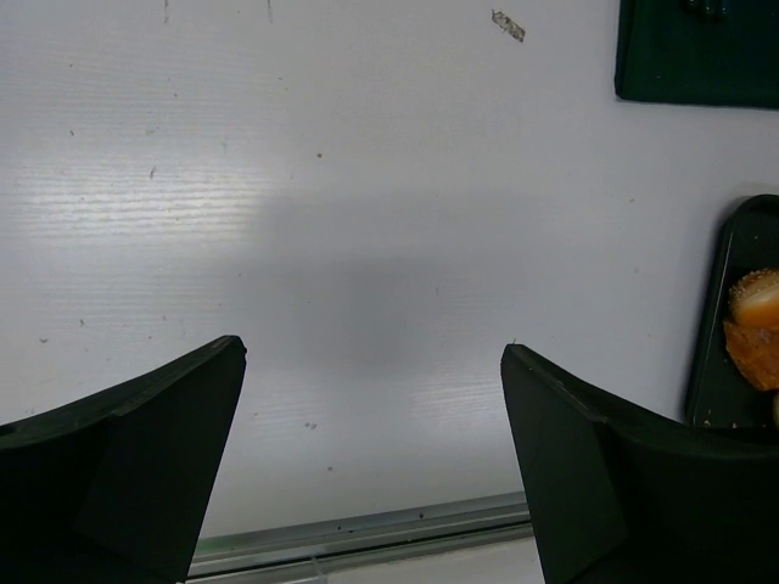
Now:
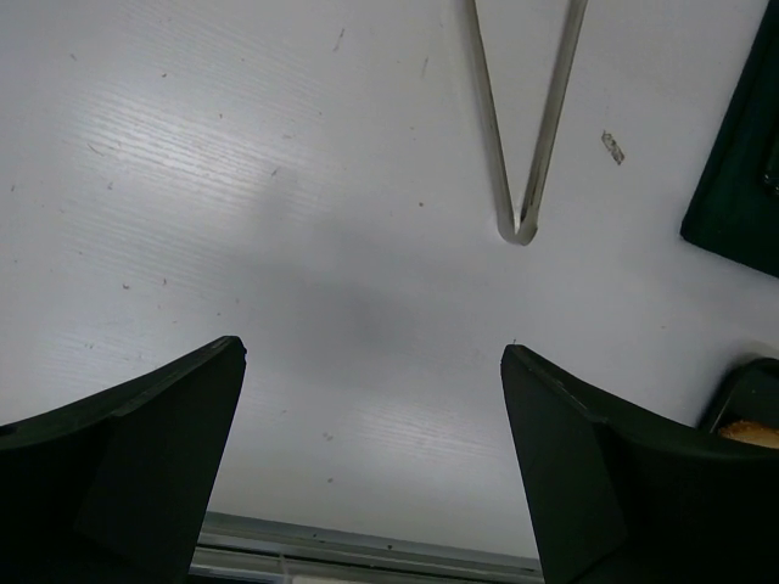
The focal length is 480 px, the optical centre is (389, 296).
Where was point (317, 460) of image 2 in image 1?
[310, 453]
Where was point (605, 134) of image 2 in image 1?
[495, 13]
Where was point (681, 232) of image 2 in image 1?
[617, 93]
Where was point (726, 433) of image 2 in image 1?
[737, 291]
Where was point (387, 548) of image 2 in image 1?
[419, 517]
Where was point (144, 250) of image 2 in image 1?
[49, 298]
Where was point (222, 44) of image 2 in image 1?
[43, 56]
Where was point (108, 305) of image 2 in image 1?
[35, 366]
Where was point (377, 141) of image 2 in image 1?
[249, 104]
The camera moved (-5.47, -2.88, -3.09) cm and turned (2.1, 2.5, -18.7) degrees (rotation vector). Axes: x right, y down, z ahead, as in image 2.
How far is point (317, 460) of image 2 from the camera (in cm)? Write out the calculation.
Match in image 1: (310, 453)
Lens distortion: small
Without the rotation = (310, 453) rotated by (-2.1, -2.5, 18.7) degrees = (237, 436)
Disparity in x = 237 - 317 = -80 px
Pixels from centre = 237 - 389 = -152 px
Depth = (focal length * move right - pixels from centre * move ahead) / disparity = (480 * (-5.47) - (-152) * (-3.09)) / (-80) = (-2625.6 - 469.68) / (-80) = -3095.28 / (-80) = 38.7 cm
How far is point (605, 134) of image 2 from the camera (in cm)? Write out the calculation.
Match in image 1: (495, 13)
Lens distortion: small
Without the rotation = (495, 13) rotated by (-2.1, -2.5, 18.7) degrees = (551, 83)
Disparity in x = 551 - 605 = -54 px
Pixels from centre = 551 - 389 = 162 px
Depth = (focal length * move right - pixels from centre * move ahead) / disparity = (480 * (-5.47) - 162 * (-3.09)) / (-54) = (-2625.6 - (-500.58)) / (-54) = -2125.02 / (-54) = 39.4 cm
